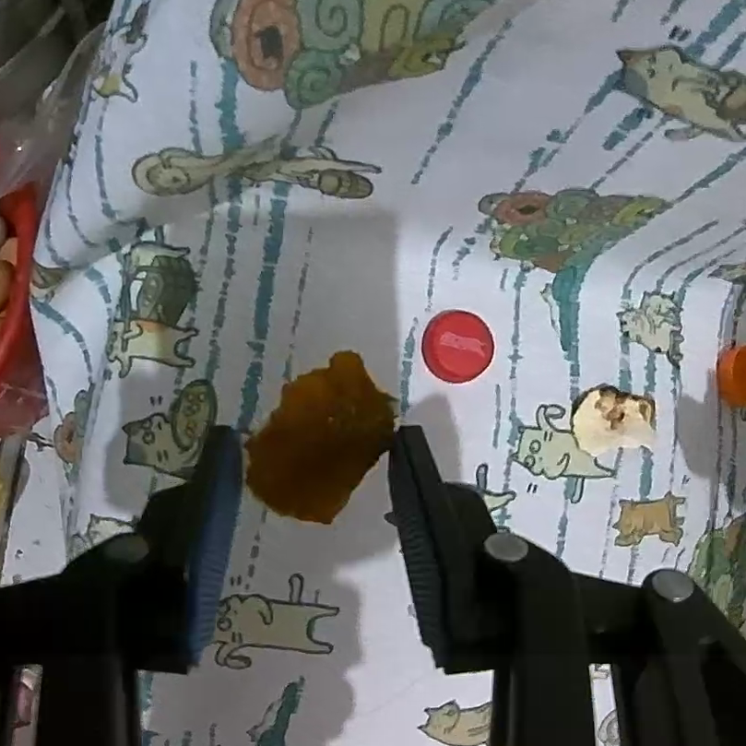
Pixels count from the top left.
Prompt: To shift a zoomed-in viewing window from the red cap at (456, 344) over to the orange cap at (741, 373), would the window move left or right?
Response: right

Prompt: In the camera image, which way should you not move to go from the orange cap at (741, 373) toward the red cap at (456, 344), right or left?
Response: right

